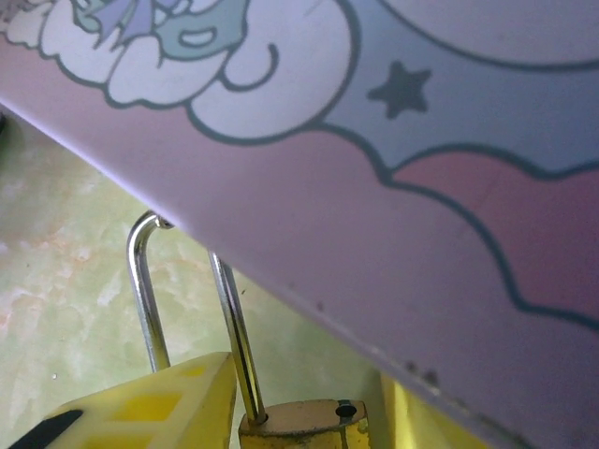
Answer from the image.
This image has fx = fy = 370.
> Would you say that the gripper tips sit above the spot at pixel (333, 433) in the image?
yes
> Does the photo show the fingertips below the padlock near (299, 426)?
no
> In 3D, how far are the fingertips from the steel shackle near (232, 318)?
1.0 inches
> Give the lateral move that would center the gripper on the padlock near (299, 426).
left 0.1 inches
